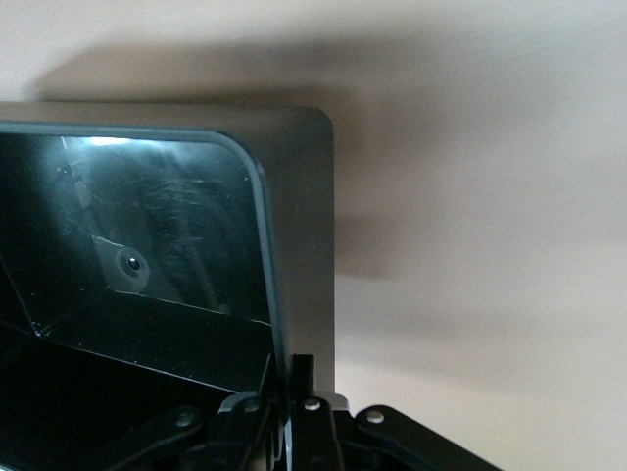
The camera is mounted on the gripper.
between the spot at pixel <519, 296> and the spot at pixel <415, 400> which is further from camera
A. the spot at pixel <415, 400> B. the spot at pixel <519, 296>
A.

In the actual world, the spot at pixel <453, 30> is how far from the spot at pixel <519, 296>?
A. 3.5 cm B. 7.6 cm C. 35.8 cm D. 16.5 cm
D.

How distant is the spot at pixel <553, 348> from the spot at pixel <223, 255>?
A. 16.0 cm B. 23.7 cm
B.

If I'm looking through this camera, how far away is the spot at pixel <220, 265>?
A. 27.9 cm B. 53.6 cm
A.

